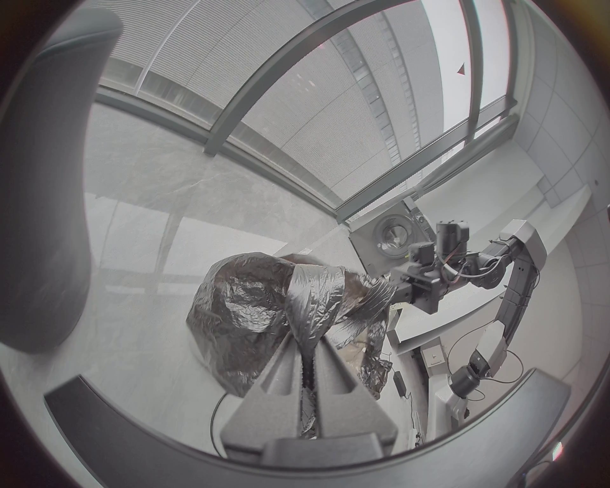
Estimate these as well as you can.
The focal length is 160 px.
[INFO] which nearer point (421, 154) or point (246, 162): point (246, 162)
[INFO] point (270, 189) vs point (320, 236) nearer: point (270, 189)
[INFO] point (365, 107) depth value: 0.849 meters
